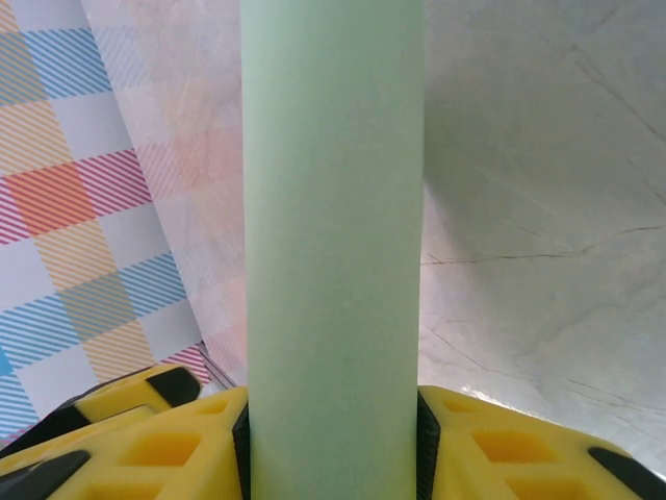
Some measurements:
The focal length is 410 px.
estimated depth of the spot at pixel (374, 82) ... 6.5 cm
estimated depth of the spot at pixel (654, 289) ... 11.4 cm
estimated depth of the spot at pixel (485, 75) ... 13.1 cm
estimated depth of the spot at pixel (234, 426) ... 7.2 cm
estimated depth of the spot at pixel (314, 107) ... 6.5 cm
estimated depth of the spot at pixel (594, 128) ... 11.1 cm
